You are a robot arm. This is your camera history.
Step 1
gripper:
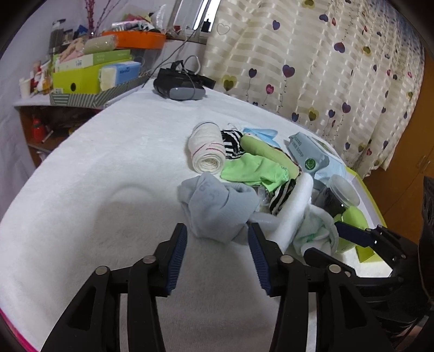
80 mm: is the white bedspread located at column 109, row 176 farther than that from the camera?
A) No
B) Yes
B) Yes
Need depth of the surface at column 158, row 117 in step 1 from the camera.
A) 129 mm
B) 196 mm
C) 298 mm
C) 298 mm
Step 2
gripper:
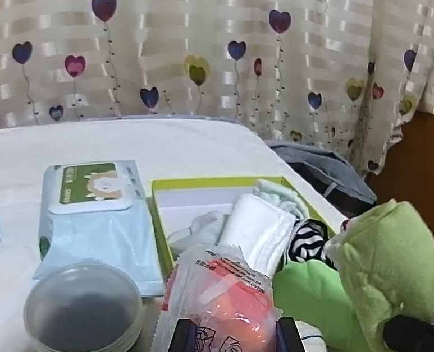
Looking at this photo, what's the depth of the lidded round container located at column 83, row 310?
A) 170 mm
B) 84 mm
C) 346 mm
A) 170 mm
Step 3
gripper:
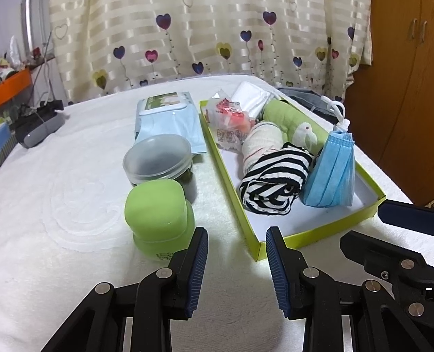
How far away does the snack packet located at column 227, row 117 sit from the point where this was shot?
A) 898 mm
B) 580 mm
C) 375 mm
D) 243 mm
D) 243 mm
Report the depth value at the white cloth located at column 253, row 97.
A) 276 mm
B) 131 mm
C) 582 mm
A) 276 mm
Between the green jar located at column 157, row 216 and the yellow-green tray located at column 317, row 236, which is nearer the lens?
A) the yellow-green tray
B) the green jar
B) the green jar
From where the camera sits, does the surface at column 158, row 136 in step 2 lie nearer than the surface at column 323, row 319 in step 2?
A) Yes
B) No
B) No
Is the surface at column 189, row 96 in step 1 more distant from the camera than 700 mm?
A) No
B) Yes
A) No
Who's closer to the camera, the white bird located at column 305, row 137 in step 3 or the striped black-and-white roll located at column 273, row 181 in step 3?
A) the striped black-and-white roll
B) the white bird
A) the striped black-and-white roll
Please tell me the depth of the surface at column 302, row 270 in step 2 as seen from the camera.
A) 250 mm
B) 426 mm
A) 250 mm
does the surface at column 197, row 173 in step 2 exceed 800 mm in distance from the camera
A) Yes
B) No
B) No
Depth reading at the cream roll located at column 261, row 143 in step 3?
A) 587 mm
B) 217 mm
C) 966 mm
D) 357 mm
B) 217 mm
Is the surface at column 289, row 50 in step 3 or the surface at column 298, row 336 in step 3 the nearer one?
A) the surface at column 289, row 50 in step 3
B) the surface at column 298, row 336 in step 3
B) the surface at column 298, row 336 in step 3
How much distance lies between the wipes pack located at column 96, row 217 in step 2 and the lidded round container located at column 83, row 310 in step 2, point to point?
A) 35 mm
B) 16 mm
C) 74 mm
C) 74 mm
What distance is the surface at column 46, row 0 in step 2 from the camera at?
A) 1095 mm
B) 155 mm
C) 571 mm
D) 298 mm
C) 571 mm
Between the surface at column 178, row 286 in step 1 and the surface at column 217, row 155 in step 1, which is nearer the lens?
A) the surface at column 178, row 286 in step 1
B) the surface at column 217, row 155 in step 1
A) the surface at column 178, row 286 in step 1
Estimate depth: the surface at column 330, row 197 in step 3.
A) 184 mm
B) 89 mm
A) 184 mm
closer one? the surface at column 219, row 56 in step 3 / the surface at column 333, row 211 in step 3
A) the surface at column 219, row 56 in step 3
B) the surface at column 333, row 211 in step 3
B) the surface at column 333, row 211 in step 3
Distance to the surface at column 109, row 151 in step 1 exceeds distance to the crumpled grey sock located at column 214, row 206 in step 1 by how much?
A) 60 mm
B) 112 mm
A) 60 mm
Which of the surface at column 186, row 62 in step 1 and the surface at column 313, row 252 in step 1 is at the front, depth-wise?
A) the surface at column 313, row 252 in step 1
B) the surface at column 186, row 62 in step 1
A) the surface at column 313, row 252 in step 1
